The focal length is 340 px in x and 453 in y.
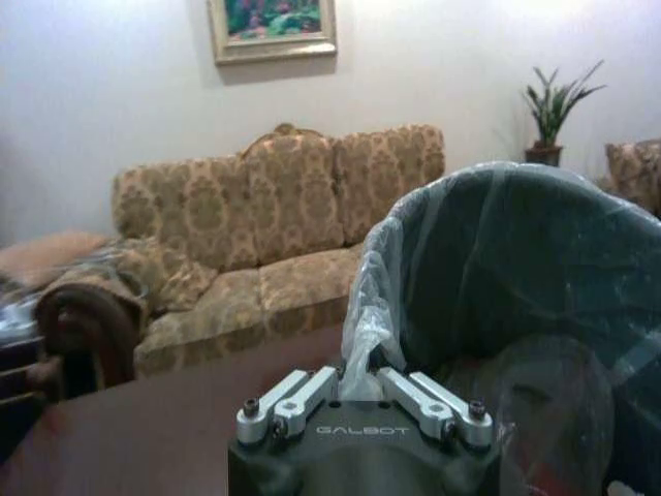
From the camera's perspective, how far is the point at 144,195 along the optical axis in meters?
1.90

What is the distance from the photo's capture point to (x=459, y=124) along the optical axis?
264.9 cm

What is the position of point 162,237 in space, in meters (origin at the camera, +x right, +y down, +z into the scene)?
(-0.977, -0.054, 1.922)

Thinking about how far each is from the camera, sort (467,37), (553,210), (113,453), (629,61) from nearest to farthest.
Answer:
(553,210) < (113,453) < (467,37) < (629,61)

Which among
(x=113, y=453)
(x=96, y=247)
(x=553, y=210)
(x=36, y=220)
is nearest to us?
(x=553, y=210)

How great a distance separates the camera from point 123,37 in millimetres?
2020

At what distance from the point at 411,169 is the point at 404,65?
666mm

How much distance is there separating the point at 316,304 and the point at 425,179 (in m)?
1.12

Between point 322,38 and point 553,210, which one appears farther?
point 322,38

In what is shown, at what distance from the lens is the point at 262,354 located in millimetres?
1087

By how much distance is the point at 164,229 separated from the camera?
6.314ft

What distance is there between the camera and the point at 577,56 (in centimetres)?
280.9

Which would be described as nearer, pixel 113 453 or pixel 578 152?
pixel 113 453

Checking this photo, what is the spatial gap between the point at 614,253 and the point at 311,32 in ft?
7.65

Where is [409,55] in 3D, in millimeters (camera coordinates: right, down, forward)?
(560, -1071, 2464)

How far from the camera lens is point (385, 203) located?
7.100ft

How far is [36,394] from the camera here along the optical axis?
1454mm

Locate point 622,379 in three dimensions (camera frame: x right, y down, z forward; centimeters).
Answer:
(21.9, 7.4, 25.1)

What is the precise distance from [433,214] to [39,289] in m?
1.96

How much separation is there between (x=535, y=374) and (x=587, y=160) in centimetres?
351.4

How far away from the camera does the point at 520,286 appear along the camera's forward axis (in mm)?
286

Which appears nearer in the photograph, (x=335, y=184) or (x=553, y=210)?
(x=553, y=210)

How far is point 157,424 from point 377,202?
1613mm
